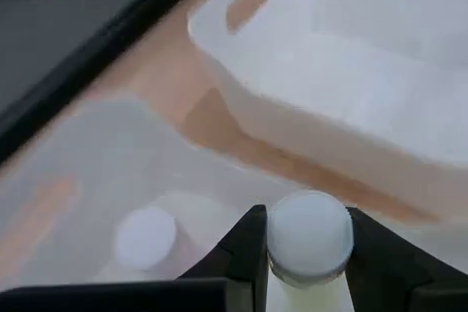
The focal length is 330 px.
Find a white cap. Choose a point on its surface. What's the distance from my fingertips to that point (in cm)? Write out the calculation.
Where the fingertips would meet: pixel (309, 227), depth ≈ 11.0 cm
White cap: pixel (309, 234), depth ≈ 9.5 cm
Ahead = object depth - fingertip depth = 9.5 - 11.0 = -1.5 cm
Right of the fingertips ≈ -0.1 cm
Down from the fingertips ≈ 0.0 cm
Distance = sqrt(ahead^2 + right^2 + down^2) = sqrt((-1.5)^2 + (-0.1)^2 + 0.0^2) = 1.5 cm
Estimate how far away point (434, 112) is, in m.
0.221
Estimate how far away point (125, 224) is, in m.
0.132
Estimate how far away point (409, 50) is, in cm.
24.5
